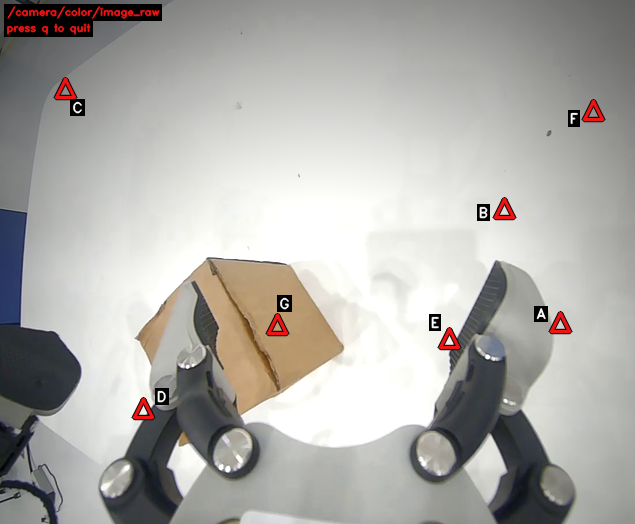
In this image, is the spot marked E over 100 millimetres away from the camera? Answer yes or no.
yes

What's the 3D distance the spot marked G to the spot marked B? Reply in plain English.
It comes to 151 millimetres.

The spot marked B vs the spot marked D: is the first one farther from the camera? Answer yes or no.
no

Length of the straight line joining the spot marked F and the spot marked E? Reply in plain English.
Best guess: 154 millimetres.

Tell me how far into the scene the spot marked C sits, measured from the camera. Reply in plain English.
It's 467 millimetres away.

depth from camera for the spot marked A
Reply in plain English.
Roughly 141 millimetres.

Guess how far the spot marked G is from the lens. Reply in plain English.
That's 163 millimetres.

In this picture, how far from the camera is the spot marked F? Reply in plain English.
It's about 142 millimetres away.

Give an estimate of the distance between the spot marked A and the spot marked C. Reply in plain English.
Roughly 736 millimetres in a straight line.

